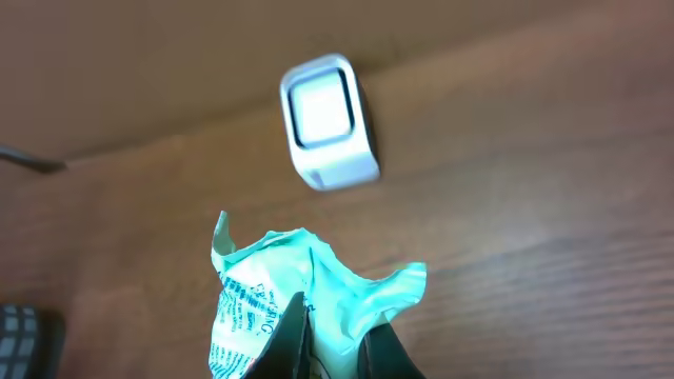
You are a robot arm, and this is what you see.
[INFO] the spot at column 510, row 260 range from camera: 313 mm
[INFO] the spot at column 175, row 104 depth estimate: 538 mm
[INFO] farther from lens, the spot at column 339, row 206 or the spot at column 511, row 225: the spot at column 339, row 206
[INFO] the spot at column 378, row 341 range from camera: 66 mm
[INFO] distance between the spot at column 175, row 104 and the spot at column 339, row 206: 327 mm
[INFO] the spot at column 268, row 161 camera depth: 480 mm
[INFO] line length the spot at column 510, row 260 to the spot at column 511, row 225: 33 mm
